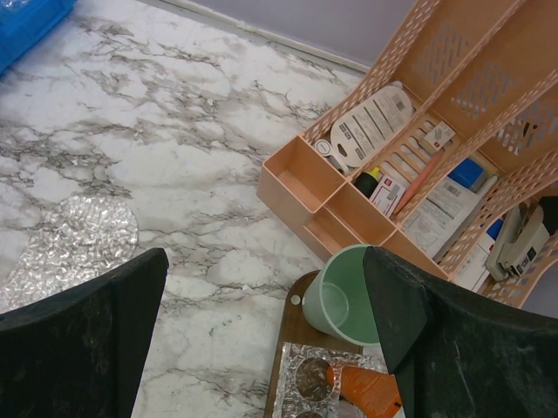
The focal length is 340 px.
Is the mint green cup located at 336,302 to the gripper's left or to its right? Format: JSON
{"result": "right"}

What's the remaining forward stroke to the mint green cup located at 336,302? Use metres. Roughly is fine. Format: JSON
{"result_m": 0.10}

